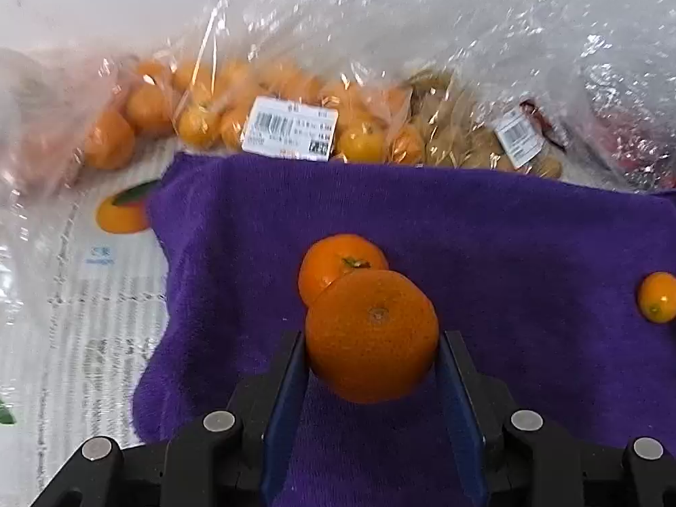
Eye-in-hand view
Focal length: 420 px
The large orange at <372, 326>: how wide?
3.8 cm
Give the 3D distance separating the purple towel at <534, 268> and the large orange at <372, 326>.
16.7 cm
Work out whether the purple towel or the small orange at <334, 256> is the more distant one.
The purple towel
